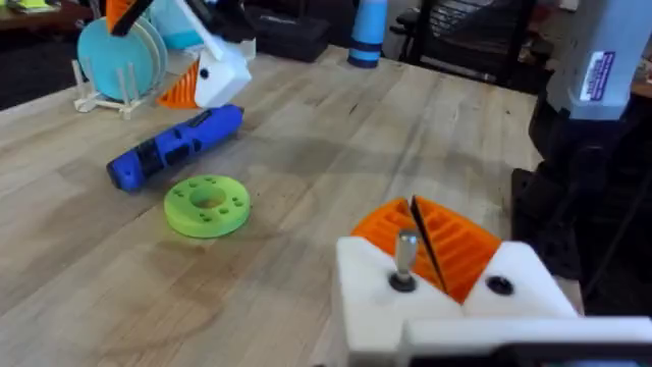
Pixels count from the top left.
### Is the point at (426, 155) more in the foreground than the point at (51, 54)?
yes

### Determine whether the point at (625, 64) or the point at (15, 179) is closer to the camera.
the point at (625, 64)

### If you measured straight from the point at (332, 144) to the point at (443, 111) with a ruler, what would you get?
10.9 inches

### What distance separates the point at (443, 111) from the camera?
28.1 inches

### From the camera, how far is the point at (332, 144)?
22.2 inches

